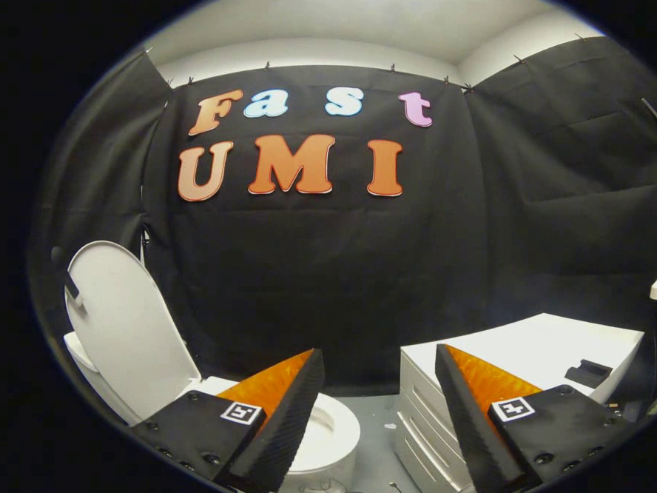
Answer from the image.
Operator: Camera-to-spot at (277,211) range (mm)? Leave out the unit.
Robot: 1061
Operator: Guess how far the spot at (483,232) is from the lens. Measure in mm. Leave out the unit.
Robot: 1055
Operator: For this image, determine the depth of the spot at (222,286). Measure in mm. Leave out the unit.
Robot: 1104
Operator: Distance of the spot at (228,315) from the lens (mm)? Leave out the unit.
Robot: 1112
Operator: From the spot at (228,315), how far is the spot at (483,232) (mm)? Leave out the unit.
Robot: 1388
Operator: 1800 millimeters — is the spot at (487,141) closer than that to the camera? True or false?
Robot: True
